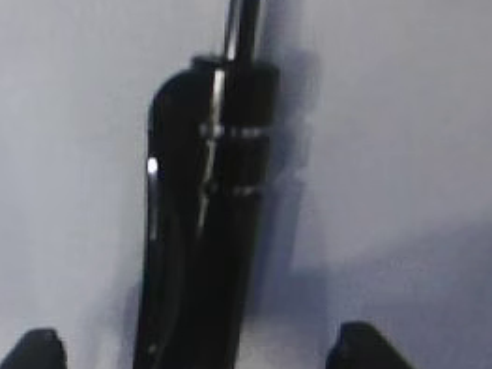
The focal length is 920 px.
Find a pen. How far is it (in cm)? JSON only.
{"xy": [214, 111], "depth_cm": 11.5}
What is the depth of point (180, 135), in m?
0.116
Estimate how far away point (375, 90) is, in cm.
12.0
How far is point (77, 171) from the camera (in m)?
0.128
